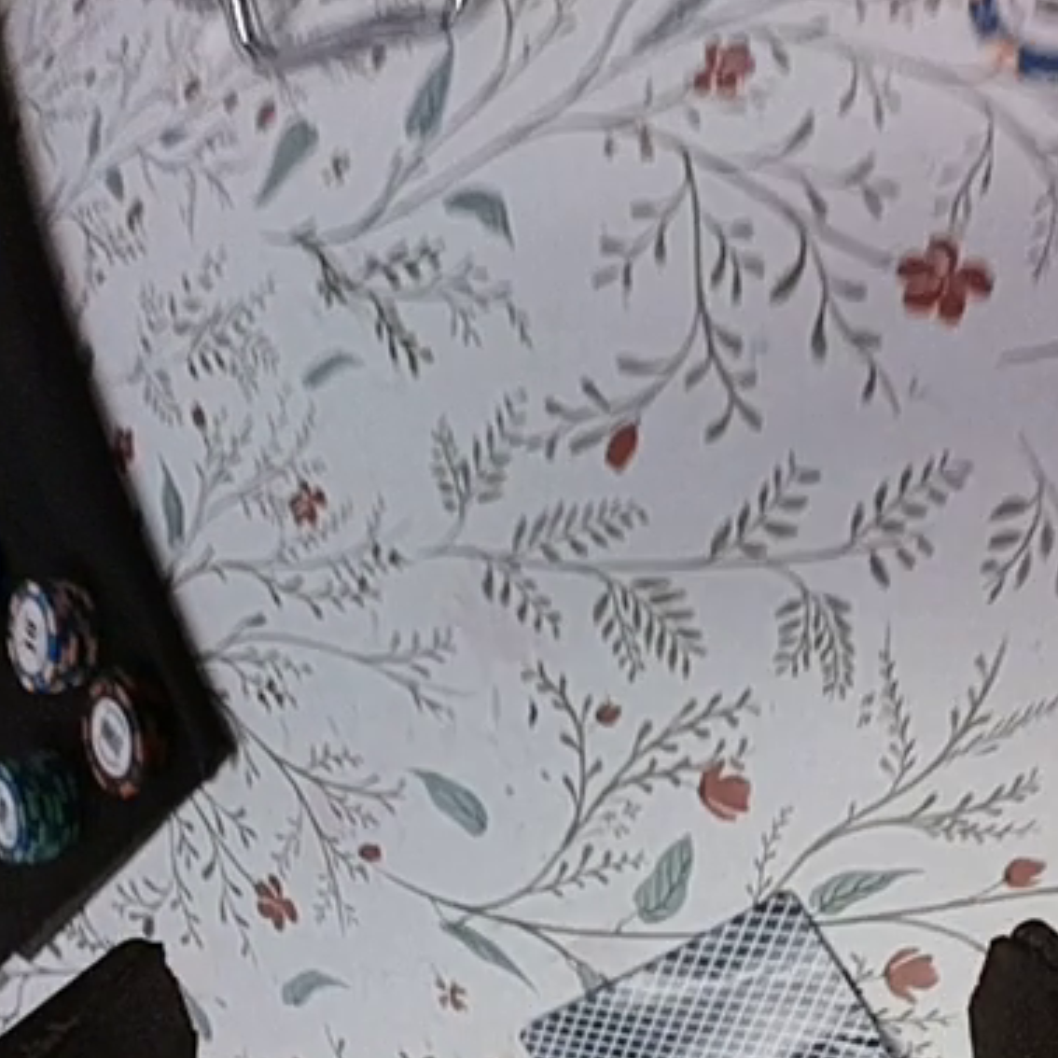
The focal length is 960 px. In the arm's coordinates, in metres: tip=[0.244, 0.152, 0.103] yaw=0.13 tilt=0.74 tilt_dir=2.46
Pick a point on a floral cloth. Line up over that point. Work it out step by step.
Floral cloth: at (617, 488)
Spot straight below the gripper: (854, 792)
Offset right in the picture ≈ -0.054 m
Offset up in the picture ≈ 0.066 m
Picture right, in the arm's axes = (cos(yaw), sin(yaw)) = (cos(0.13), sin(0.13)) = (0.992, 0.130)
Picture up, in the arm's axes = (-sin(yaw), cos(yaw)) = (-0.130, 0.992)
Move = offset right · picture right + offset up · picture up = -0.054 · (0.992, 0.130) + 0.066 · (-0.130, 0.992) = (-0.062, 0.058) m
New position = tip + move = (0.244, 0.152) + (-0.062, 0.058) = (0.182, 0.210) m
Distance to move = √((-0.062)² + 0.058²) = 0.085 m
Lined up before moving (within 0.02 m)? 0.085 ≥ 0.02, so no
